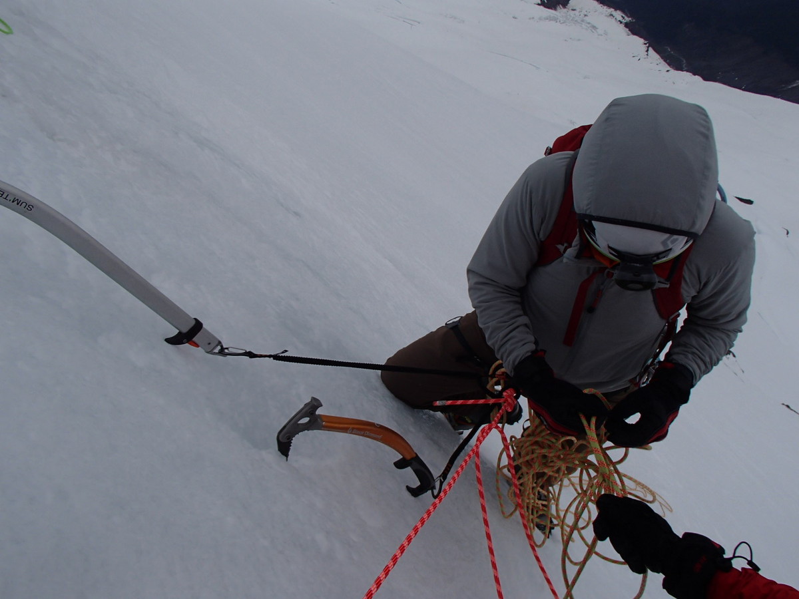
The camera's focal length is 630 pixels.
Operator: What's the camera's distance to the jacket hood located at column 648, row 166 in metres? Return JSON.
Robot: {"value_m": 1.1}
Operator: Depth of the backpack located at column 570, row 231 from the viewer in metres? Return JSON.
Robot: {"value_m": 1.3}
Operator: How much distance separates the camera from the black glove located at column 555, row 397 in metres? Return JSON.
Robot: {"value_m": 1.3}
